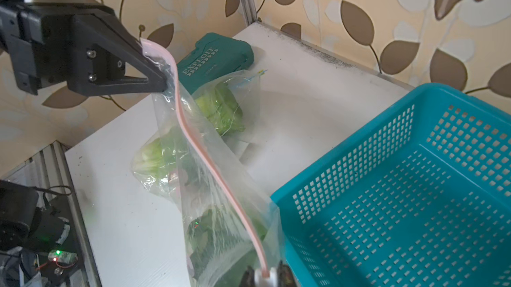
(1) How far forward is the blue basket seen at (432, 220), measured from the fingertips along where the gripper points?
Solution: about 21.4 cm
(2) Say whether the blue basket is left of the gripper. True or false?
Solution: false
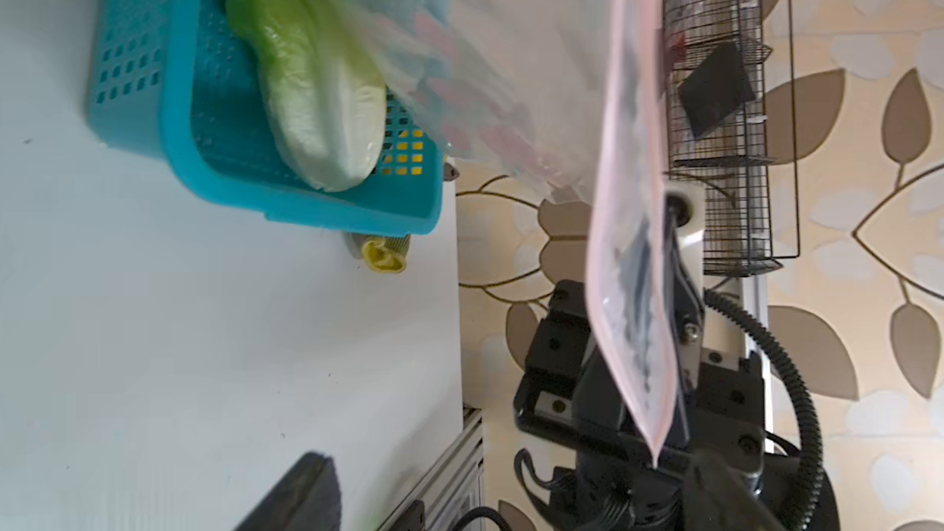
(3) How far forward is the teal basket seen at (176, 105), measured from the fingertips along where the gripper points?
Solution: about 14.7 cm
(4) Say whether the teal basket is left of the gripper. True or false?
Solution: true
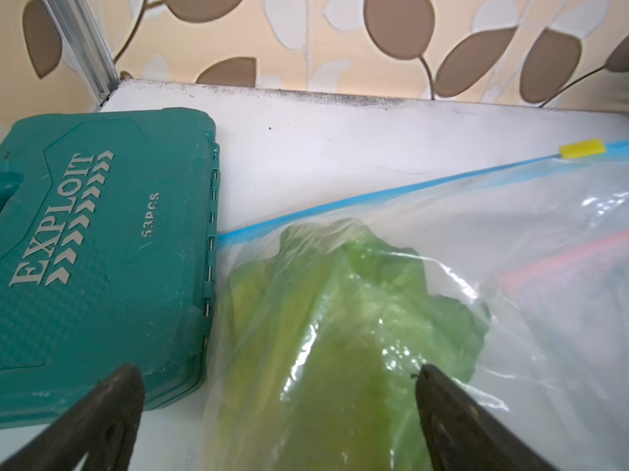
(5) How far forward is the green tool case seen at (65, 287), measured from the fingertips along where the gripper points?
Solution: about 7.3 cm
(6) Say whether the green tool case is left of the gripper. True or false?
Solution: true
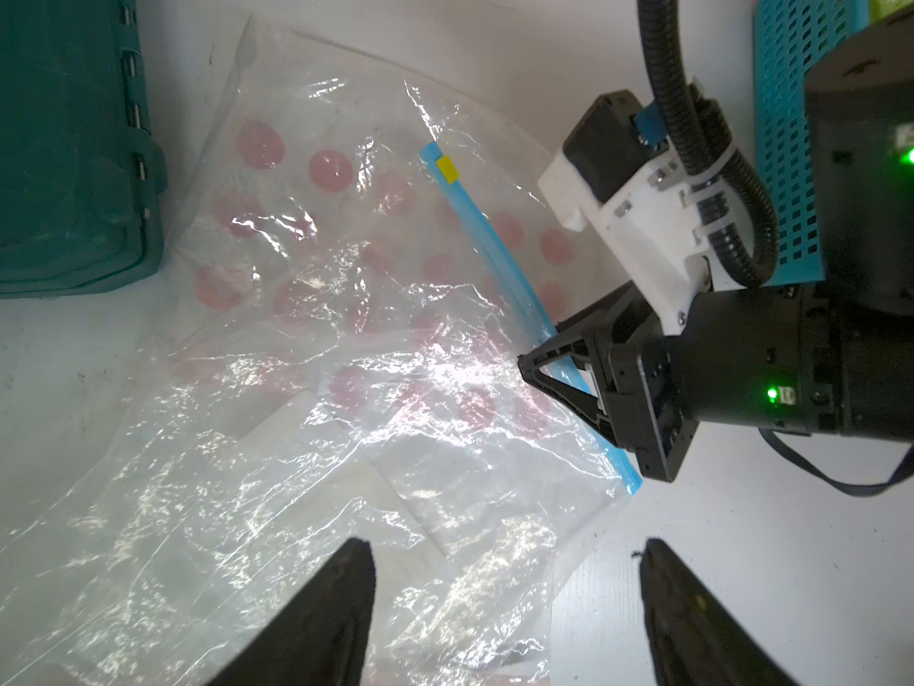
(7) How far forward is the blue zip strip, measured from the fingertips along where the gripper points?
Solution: about 20.5 cm
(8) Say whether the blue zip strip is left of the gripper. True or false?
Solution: true
